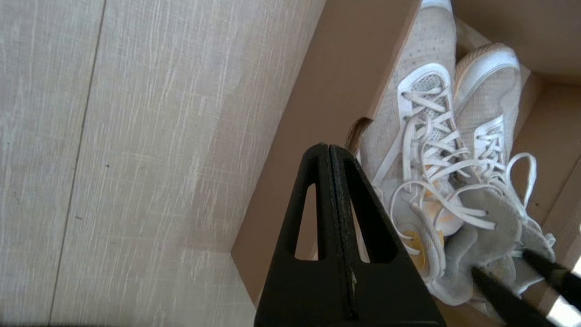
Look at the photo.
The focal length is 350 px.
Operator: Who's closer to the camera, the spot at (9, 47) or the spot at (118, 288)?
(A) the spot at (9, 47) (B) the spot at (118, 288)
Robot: (A) the spot at (9, 47)
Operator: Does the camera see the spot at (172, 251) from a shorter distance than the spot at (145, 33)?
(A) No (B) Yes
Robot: (A) No
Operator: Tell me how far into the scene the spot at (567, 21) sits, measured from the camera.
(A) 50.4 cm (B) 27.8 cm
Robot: (B) 27.8 cm
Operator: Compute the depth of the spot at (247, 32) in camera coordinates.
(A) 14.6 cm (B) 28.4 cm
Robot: (B) 28.4 cm
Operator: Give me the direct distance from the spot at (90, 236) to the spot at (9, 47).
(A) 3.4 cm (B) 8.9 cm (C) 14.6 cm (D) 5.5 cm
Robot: (C) 14.6 cm
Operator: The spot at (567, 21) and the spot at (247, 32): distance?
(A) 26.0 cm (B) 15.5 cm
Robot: (A) 26.0 cm
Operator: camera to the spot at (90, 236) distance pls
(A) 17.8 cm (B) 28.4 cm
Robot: (B) 28.4 cm
